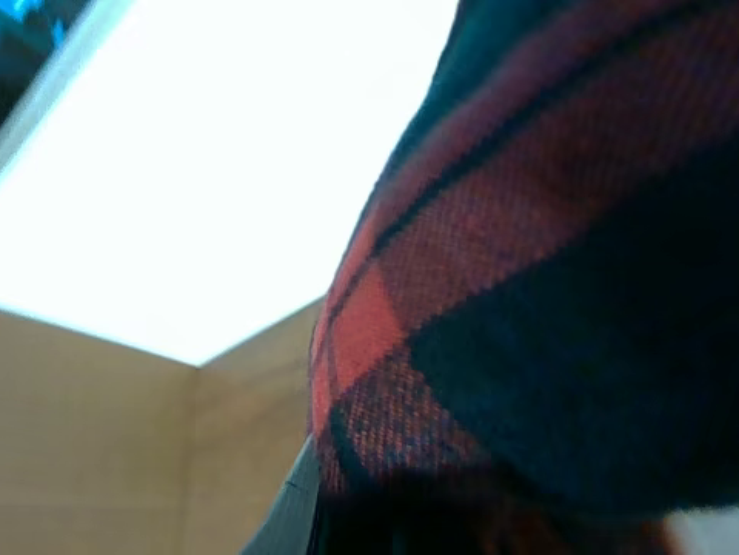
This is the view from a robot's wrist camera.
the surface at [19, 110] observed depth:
43.7 centimetres.
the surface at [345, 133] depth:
43.8 centimetres.
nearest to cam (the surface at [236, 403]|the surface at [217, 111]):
The surface at [217, 111].
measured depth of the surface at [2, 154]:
45.5 centimetres.
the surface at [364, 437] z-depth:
7.6 centimetres.
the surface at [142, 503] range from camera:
65.3 centimetres.
